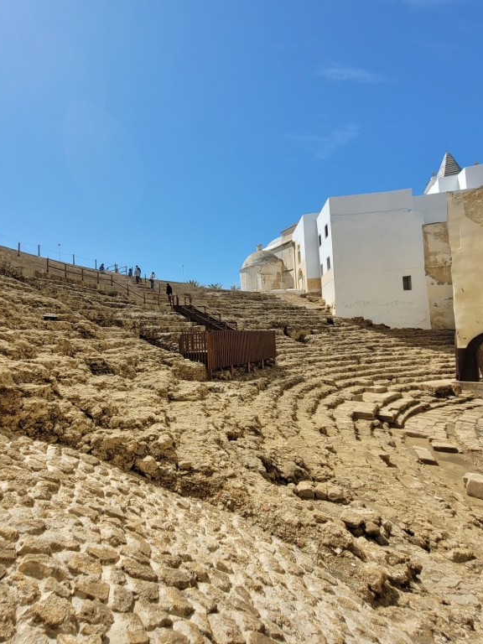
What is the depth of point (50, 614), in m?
2.082
